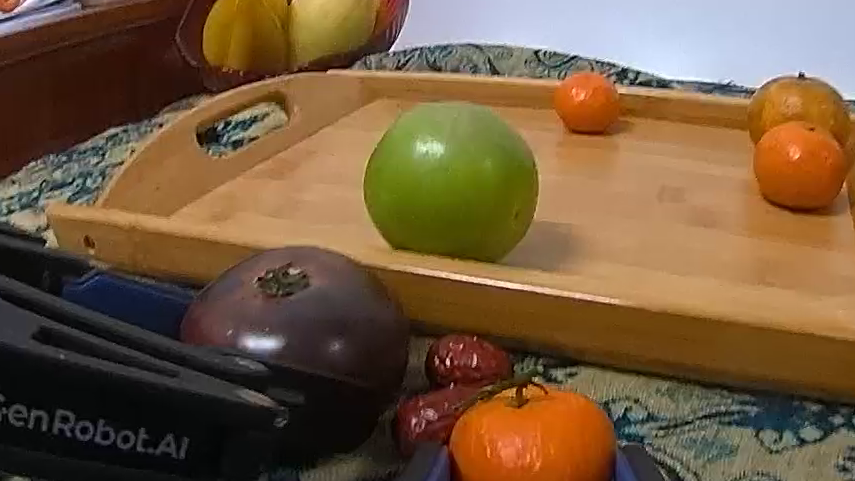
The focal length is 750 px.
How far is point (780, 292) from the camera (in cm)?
25.2
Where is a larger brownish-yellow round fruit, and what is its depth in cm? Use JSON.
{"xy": [794, 99], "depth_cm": 34.0}
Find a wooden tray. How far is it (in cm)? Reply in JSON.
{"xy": [655, 261], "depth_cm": 27.4}
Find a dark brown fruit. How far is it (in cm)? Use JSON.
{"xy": [455, 360], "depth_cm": 21.3}
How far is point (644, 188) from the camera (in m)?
0.336
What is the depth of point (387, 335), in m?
0.196
